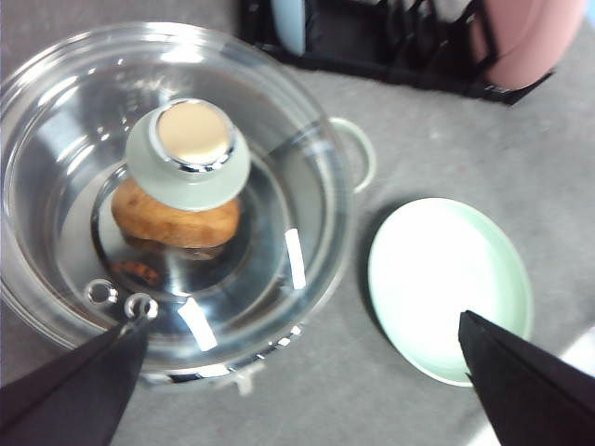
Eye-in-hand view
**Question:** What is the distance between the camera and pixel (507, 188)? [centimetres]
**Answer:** 56.8 cm

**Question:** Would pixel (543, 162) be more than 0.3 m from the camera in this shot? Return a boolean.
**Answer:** true

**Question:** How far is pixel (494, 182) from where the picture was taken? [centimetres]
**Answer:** 56.4 cm

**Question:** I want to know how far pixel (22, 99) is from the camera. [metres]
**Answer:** 0.267 m

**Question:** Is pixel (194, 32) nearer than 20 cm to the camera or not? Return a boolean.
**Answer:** false

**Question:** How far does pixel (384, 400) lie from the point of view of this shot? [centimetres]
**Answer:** 41.8 cm

